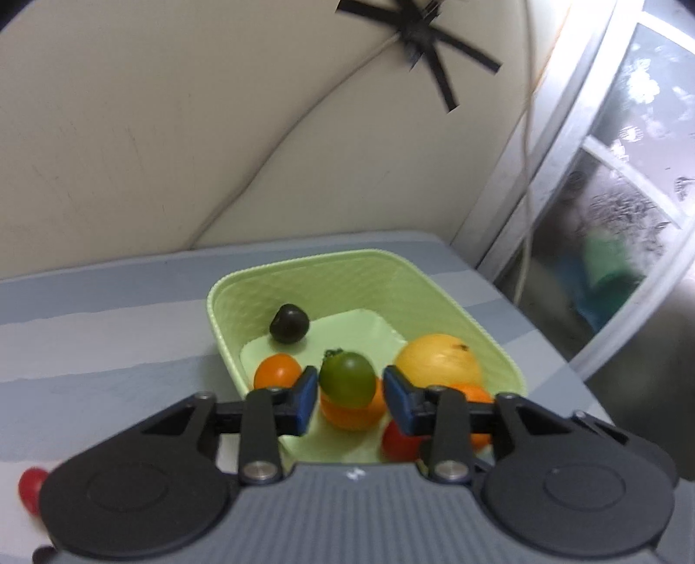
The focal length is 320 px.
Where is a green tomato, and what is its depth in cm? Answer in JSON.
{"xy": [346, 376], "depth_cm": 14.4}
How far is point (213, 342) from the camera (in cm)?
21.3
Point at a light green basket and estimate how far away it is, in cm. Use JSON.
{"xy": [380, 302], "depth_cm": 28.2}
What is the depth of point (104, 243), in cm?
22.1
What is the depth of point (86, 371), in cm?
15.4
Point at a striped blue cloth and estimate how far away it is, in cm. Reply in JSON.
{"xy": [102, 345], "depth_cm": 17.4}
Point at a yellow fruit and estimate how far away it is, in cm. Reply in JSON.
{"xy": [433, 359], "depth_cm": 18.6}
